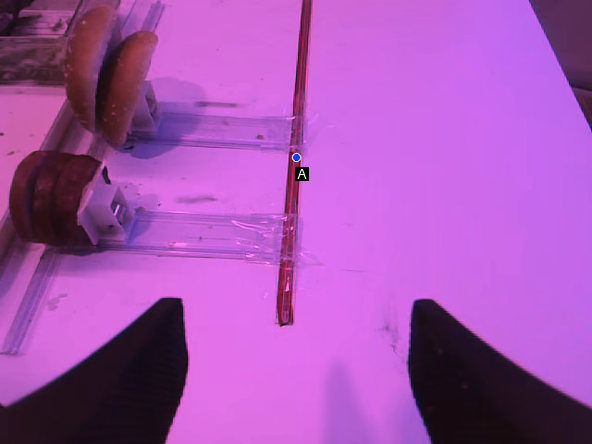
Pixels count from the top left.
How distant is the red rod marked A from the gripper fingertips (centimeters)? 27.7 centimetres
